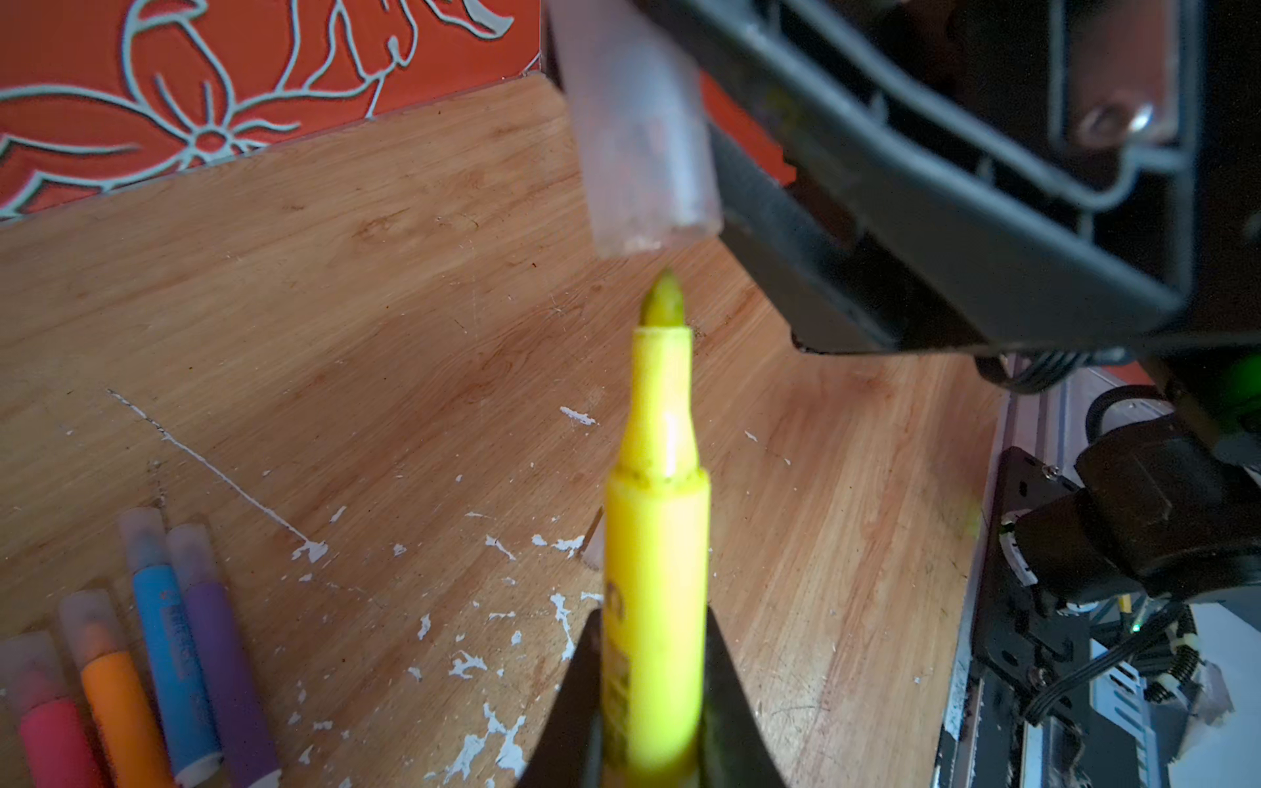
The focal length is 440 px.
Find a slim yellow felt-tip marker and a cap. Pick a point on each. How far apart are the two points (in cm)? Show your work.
Slim yellow felt-tip marker: at (659, 480), depth ≈ 6.1 cm
Cap: at (190, 537), depth ≈ 23.4 cm
Gap in the image plane ≈ 25.0 cm
Depth gap = 23.4 − 6.1 = 17.3 cm
Distance = √(gap in the image plane² + depth gap²) = √(25.0² + 17.3²) = 30.4 cm
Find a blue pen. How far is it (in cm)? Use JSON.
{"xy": [194, 750], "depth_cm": 18.9}
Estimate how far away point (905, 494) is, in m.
0.354
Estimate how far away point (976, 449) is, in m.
0.397
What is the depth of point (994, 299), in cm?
6.2
